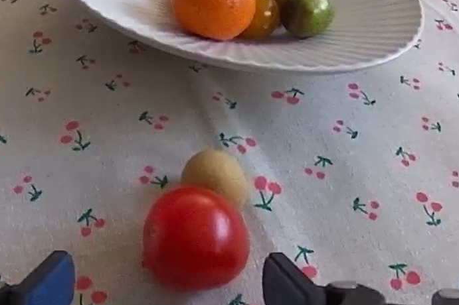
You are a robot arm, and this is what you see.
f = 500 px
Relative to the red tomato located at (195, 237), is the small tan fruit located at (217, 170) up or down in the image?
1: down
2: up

2

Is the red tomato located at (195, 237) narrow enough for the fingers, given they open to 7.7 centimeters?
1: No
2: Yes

2

